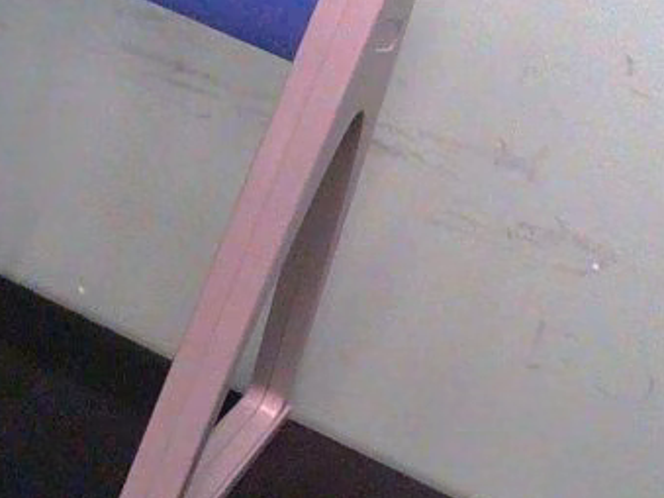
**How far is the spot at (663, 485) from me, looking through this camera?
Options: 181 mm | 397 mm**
397 mm

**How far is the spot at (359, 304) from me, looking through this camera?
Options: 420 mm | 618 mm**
420 mm

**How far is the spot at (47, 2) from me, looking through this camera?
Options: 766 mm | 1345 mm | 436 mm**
436 mm

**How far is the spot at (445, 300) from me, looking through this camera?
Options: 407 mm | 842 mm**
407 mm

